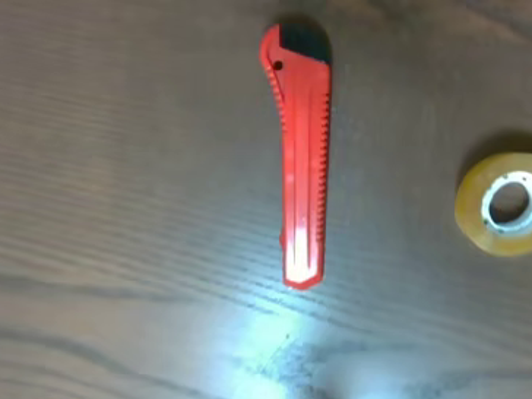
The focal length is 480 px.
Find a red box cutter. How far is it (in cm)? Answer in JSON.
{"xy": [294, 48], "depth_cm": 24.9}
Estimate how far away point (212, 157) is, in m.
0.28
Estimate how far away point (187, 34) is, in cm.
26.7
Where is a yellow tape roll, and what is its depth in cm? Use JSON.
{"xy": [515, 238], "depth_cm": 26.1}
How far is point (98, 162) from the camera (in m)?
0.29
